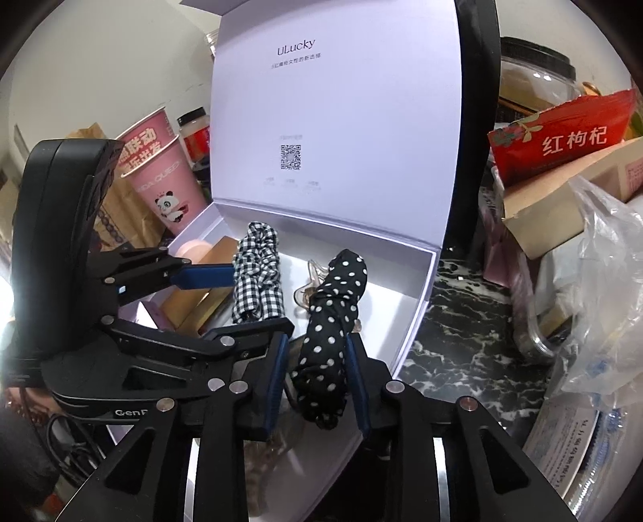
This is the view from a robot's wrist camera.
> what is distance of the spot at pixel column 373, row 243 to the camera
Around 15.9 cm.
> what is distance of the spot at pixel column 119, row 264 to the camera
Around 12.6 cm.
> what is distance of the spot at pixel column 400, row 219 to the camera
Around 14.1 cm.
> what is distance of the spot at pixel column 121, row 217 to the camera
Around 25.2 cm.
